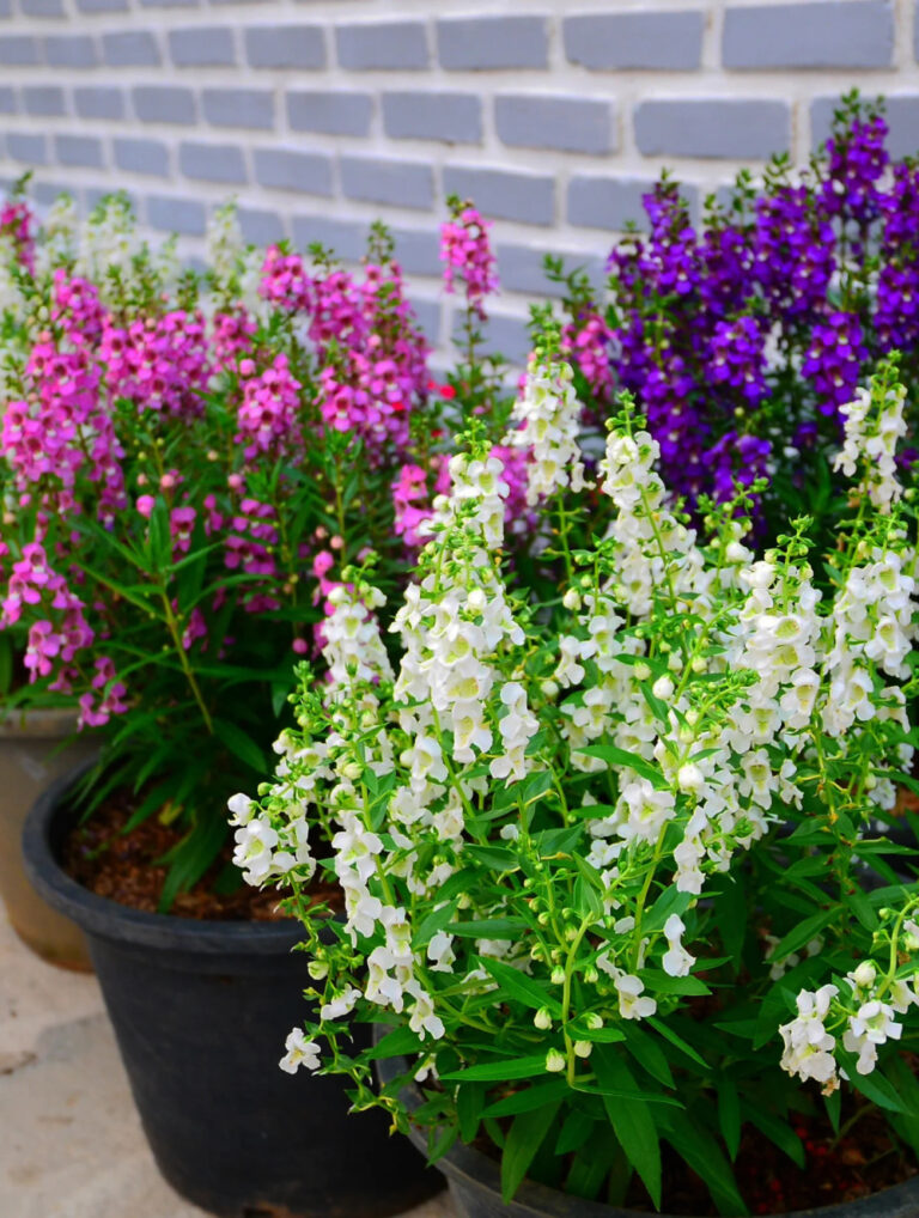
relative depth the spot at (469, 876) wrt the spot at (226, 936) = -1 foot
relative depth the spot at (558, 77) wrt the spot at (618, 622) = 3 feet
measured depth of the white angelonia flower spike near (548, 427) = 5 feet
